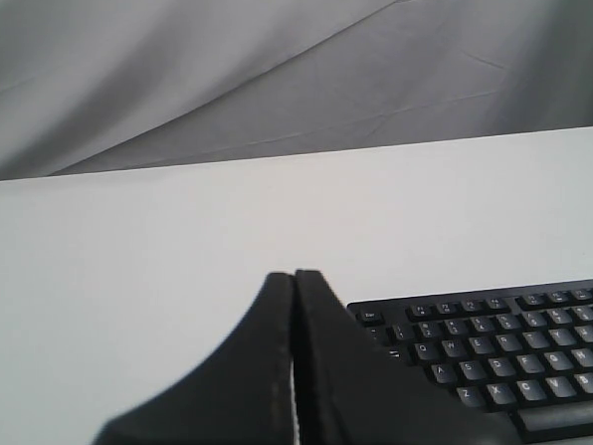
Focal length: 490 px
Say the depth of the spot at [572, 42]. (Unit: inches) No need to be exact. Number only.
39

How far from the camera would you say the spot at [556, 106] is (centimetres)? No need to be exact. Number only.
105

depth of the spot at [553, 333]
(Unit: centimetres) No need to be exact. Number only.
35

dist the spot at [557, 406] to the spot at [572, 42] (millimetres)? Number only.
909

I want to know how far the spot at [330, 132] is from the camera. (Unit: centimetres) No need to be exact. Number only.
103

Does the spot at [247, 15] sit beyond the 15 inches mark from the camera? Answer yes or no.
Yes.

